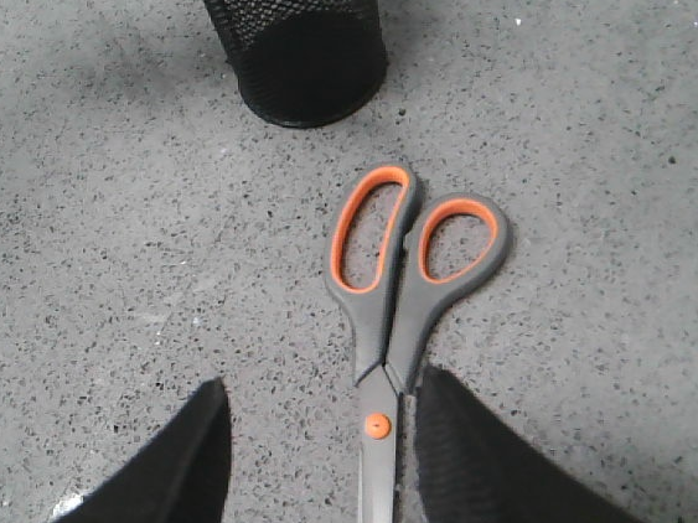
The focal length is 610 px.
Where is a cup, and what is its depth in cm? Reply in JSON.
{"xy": [299, 39], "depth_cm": 27.5}
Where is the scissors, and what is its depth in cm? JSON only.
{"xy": [387, 343], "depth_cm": 25.0}
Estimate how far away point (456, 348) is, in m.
0.251
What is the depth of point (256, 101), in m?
0.316
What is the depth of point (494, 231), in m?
0.260
